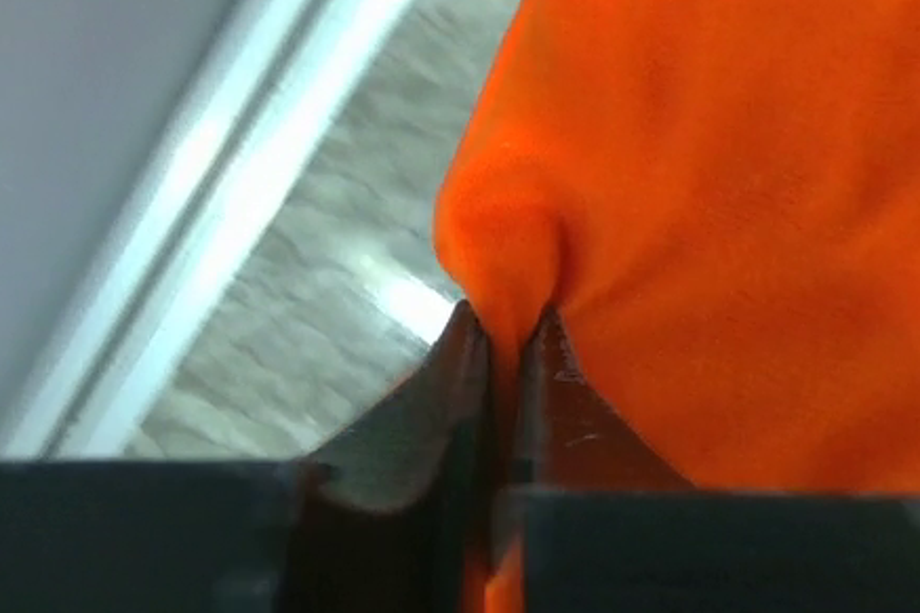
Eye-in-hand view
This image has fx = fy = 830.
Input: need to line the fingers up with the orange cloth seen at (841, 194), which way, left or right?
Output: Right.
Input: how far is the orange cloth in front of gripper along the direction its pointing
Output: 0.9 inches.
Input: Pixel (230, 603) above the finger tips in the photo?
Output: No.
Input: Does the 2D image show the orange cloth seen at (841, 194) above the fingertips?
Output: Yes.
